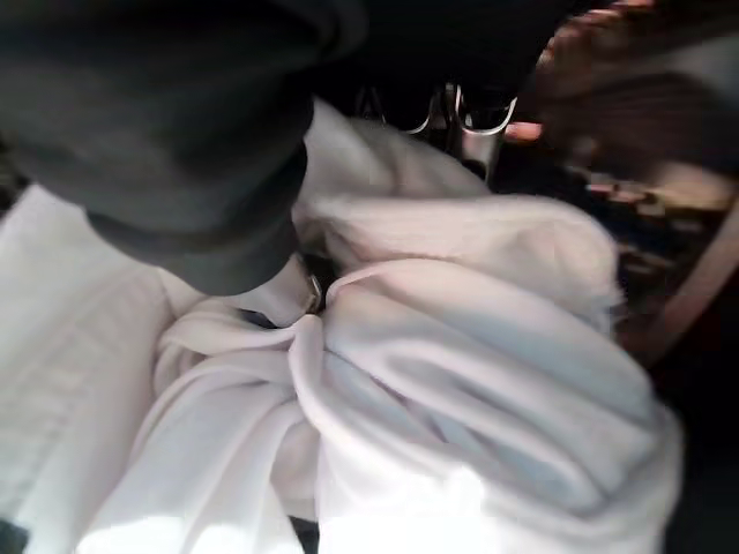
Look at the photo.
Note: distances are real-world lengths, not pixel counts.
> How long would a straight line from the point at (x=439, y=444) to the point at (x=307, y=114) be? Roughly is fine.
68 mm
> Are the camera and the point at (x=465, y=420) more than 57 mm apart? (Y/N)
Y
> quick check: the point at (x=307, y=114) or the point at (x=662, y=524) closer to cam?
the point at (x=307, y=114)
